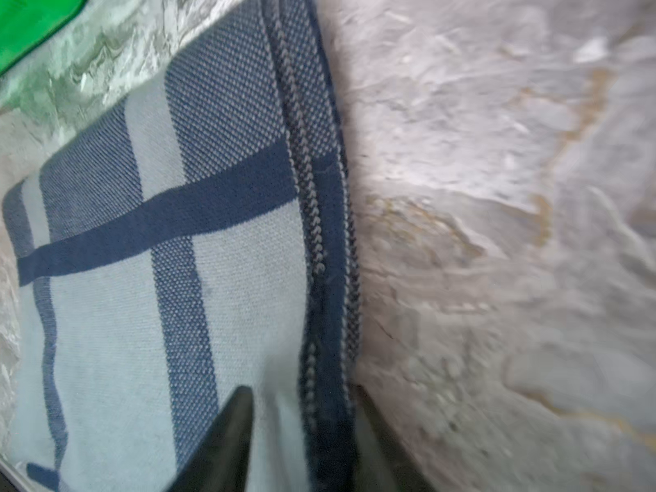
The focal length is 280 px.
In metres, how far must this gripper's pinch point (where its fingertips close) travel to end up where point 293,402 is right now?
0.006

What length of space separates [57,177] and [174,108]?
0.117 metres

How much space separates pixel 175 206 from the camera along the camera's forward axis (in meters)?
0.119

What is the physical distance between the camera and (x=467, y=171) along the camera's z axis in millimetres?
92

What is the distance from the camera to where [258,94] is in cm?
10.1

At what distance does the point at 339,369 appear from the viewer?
9.4cm

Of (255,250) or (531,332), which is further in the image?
(255,250)

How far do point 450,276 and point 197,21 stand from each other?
0.567 ft

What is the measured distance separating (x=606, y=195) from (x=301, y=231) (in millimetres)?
86

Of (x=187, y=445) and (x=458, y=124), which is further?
(x=187, y=445)

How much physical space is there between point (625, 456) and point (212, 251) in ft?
0.456

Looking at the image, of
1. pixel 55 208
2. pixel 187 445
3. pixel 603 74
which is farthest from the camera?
pixel 55 208

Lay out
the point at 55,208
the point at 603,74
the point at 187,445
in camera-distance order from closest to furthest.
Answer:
the point at 603,74 → the point at 187,445 → the point at 55,208

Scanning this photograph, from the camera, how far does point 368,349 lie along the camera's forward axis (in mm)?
105

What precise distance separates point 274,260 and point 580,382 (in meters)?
0.097

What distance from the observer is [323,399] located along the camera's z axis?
92 mm

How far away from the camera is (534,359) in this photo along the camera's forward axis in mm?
85

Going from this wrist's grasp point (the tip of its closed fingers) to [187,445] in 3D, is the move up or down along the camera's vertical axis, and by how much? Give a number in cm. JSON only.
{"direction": "down", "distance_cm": 3.4}

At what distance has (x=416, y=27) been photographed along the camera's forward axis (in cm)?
9.7

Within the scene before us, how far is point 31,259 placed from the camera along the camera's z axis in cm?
18.3

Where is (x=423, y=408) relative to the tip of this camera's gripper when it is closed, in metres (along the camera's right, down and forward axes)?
(0.039, 0.002, 0.002)

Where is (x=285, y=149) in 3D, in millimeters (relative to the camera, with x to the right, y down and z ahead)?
(-16, -33, 99)

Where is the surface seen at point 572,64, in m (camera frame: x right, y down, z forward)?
(0.067, -0.047, 0.081)

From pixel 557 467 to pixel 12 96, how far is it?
495 millimetres

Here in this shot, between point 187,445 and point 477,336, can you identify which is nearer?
point 477,336

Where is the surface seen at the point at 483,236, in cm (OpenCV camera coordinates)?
(4.8, -0.3, 9.0)

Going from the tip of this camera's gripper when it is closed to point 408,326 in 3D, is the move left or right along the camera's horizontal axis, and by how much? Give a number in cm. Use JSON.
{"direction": "right", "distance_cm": 3.5}
